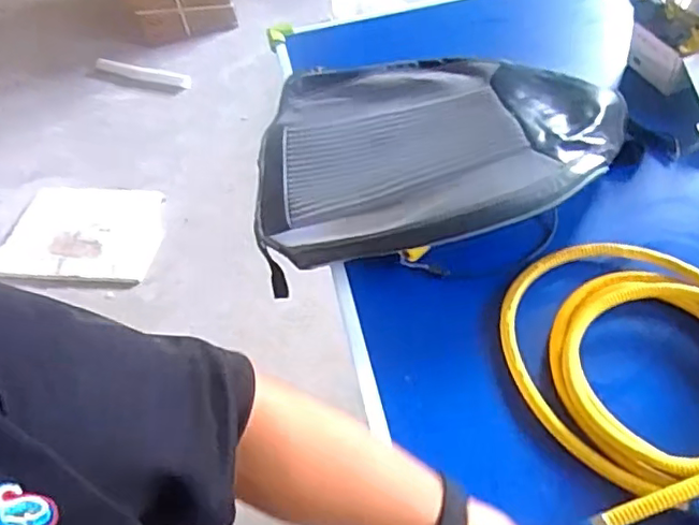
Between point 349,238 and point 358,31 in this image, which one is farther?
point 358,31

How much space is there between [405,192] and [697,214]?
46.8 centimetres

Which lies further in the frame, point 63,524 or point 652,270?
point 652,270

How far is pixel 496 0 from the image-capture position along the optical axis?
4.624 ft

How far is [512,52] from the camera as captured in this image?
1.407 meters

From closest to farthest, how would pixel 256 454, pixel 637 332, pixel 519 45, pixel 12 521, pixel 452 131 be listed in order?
pixel 12 521 < pixel 256 454 < pixel 637 332 < pixel 452 131 < pixel 519 45

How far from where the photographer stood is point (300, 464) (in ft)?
1.424

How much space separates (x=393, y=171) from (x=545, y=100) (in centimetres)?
29.4

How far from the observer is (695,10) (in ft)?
3.576

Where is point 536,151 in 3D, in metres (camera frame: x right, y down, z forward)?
(0.288, -0.171, 0.934)

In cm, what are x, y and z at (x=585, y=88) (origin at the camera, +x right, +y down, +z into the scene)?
(41.6, -30.7, 105.7)

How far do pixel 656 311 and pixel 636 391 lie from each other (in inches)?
4.91

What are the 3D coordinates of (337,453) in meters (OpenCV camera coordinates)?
(-0.006, 0.129, 0.433)

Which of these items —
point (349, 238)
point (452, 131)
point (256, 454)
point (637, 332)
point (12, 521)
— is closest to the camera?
point (12, 521)

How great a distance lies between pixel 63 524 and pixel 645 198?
0.974 metres

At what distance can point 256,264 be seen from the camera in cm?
216.1

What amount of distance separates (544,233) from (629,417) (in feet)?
0.969

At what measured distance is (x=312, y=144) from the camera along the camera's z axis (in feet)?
3.809

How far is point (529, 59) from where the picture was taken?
1.415 meters

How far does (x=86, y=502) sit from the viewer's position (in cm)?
26.0

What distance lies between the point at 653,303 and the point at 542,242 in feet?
0.585

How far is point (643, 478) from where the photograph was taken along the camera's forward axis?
68.8 centimetres

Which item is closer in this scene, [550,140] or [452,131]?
[550,140]
